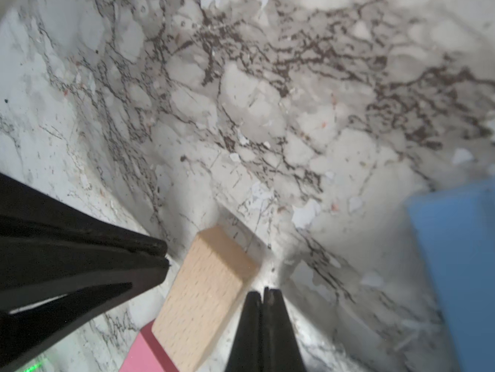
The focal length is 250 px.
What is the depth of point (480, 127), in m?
0.074
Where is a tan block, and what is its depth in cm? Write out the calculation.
Position in the image: (211, 283)
Endpoints: (168, 354), (234, 241)
Span in pixels = √((234 − 168)² + (354 − 241)²) = 131 px
Physical span ≈ 5.9 cm
Distance = focal length × physical span ÷ span in pixels = 250 × 5.9 ÷ 131 = 11.3 cm
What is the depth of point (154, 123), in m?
0.141
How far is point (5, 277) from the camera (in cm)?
7.6
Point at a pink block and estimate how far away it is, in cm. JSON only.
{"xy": [147, 371], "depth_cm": 12.8}
